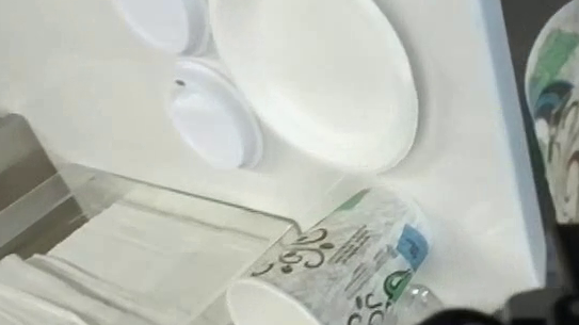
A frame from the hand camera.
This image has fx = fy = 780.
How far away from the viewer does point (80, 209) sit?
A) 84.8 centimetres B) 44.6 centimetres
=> A)
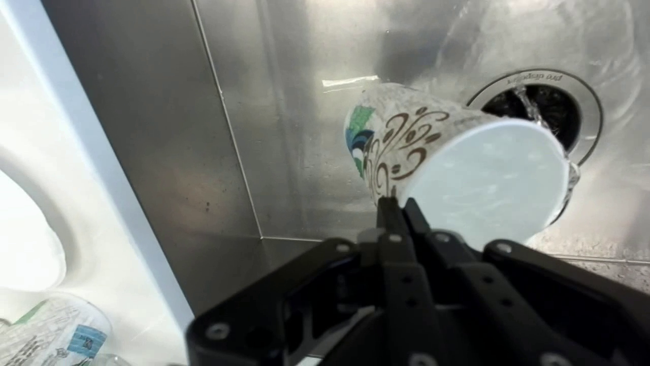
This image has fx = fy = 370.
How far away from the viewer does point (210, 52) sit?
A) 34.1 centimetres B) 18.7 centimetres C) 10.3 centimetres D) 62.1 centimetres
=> A)
